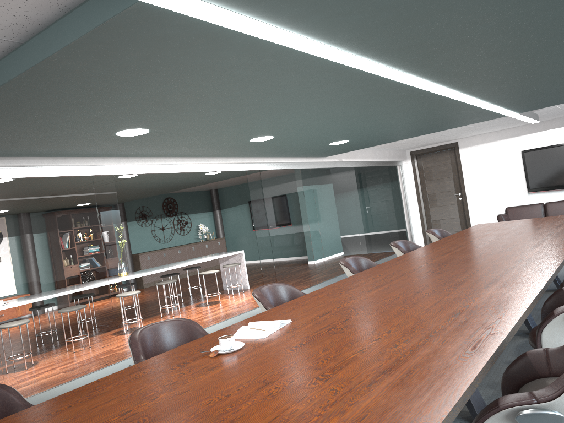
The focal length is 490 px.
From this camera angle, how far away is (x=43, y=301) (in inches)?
162

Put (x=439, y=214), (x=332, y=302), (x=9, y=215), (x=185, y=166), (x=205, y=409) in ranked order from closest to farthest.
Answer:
(x=205, y=409) → (x=332, y=302) → (x=9, y=215) → (x=185, y=166) → (x=439, y=214)

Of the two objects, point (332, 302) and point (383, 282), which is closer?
point (332, 302)

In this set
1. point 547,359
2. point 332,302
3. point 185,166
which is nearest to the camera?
point 547,359

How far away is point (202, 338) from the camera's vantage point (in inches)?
93.3

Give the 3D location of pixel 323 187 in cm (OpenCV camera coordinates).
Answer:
(68, -39, 795)

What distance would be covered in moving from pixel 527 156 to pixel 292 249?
5.21m

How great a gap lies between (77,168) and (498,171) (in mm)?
8015

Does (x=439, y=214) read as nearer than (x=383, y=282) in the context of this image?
No

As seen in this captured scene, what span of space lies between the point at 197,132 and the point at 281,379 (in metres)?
2.89

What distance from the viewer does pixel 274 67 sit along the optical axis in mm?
2635

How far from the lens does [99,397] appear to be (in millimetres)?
1718

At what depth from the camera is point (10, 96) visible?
2.44m

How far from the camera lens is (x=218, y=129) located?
4126mm

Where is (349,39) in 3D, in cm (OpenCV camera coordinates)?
(33, -84, 237)

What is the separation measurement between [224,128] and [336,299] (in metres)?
1.97

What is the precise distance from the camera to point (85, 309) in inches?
174

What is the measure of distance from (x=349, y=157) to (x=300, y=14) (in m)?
6.71

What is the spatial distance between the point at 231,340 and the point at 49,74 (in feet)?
4.75

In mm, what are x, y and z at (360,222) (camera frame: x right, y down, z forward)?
(1416, 194, 8815)

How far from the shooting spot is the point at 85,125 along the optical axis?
329 centimetres

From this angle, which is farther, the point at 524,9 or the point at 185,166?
the point at 185,166

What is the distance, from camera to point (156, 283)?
714 cm
